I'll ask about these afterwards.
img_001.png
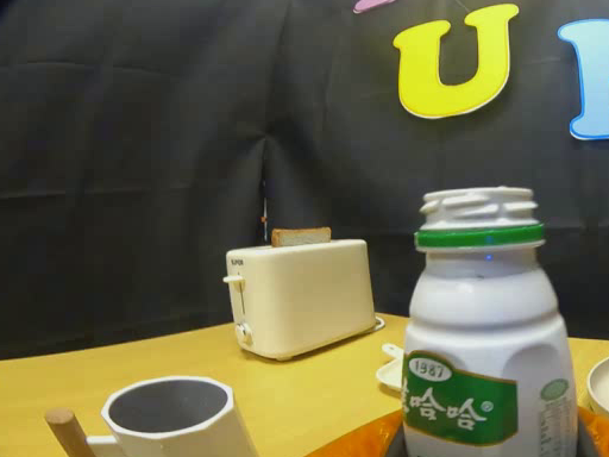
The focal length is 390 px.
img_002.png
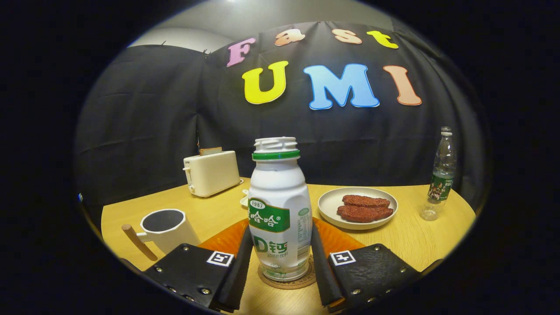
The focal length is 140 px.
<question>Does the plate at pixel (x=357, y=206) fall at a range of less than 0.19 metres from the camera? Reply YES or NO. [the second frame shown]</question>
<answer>NO</answer>
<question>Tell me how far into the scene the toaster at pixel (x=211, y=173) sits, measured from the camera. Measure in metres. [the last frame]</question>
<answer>0.566 metres</answer>
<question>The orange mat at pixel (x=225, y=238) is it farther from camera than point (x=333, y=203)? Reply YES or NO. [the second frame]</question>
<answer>NO</answer>
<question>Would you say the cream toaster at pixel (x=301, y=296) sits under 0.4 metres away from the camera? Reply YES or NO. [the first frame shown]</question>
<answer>NO</answer>
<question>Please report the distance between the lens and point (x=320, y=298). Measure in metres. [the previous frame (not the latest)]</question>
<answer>0.660 metres</answer>
